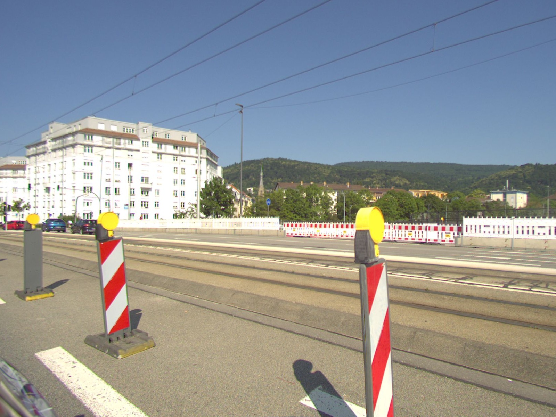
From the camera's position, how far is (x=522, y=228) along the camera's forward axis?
50.8 feet

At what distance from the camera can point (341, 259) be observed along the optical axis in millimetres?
10121

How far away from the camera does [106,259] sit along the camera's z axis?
10393 mm

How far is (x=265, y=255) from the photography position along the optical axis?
11.5 meters

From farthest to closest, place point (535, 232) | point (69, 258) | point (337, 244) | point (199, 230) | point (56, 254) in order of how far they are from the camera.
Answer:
point (199, 230)
point (337, 244)
point (535, 232)
point (56, 254)
point (69, 258)

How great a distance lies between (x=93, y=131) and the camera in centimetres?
7903

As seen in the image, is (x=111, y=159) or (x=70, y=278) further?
(x=111, y=159)

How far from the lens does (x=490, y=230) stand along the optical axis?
53.6ft

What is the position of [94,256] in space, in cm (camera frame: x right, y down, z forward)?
(-581, 149, 1125)

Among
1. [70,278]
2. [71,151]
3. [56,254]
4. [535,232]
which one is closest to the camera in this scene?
[70,278]

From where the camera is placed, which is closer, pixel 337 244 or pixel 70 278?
pixel 70 278

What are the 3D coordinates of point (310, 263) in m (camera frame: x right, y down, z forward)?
(0.86, 1.37, 8.92)

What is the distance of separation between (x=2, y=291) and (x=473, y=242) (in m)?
17.9

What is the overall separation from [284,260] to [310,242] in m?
10.9

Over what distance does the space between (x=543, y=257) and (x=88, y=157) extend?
8253 cm

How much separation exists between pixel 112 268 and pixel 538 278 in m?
9.46

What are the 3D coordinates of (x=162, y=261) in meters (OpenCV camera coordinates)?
(-3.31, 1.47, 10.10)

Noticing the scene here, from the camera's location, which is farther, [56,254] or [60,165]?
[60,165]

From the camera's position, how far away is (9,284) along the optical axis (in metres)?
7.80

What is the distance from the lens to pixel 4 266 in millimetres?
10673

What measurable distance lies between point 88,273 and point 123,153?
259 feet

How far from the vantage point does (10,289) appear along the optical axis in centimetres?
724

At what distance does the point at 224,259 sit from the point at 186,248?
4.92 m
